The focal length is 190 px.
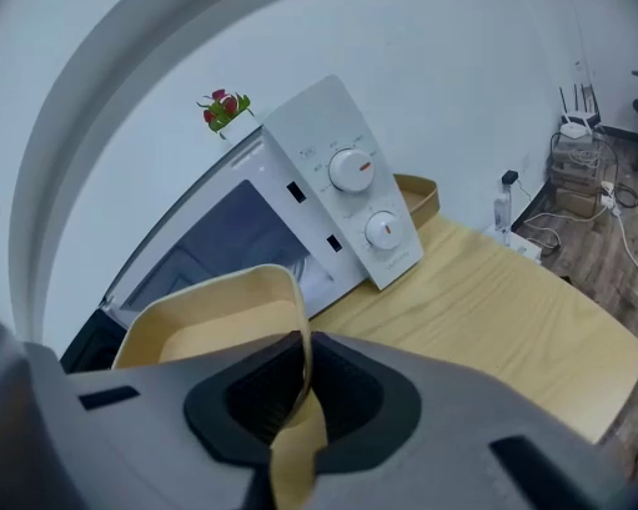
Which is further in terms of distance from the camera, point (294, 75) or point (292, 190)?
point (294, 75)

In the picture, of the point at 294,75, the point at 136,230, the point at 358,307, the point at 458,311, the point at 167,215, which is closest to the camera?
the point at 167,215

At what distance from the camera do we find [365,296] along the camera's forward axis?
0.276 meters

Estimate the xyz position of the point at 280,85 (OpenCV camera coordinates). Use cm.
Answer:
(-8.9, -41.4, 35.2)

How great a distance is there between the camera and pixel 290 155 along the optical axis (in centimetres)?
14.5

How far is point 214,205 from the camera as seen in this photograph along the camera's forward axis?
178 millimetres

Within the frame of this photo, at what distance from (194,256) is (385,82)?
2.325ft

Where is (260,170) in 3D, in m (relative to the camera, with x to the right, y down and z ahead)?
(-0.058, -0.085, 0.171)

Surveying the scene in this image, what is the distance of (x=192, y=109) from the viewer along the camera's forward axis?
329 millimetres

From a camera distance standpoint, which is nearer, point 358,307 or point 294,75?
point 358,307

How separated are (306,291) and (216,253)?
317mm

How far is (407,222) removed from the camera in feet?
0.684

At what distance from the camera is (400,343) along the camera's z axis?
20.3 cm

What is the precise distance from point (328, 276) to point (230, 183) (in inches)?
6.88

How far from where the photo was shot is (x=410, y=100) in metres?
0.421

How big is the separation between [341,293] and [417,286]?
0.106m

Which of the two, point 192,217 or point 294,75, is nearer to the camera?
point 192,217

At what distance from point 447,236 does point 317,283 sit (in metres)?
0.211

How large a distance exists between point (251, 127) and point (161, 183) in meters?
0.319

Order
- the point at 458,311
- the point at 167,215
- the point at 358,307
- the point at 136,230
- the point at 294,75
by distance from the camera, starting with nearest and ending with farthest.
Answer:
the point at 167,215, the point at 458,311, the point at 358,307, the point at 294,75, the point at 136,230

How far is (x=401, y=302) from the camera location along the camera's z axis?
0.779ft

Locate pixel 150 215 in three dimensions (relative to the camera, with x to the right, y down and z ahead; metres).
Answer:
(-0.480, -0.108, 0.414)

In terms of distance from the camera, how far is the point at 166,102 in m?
0.301
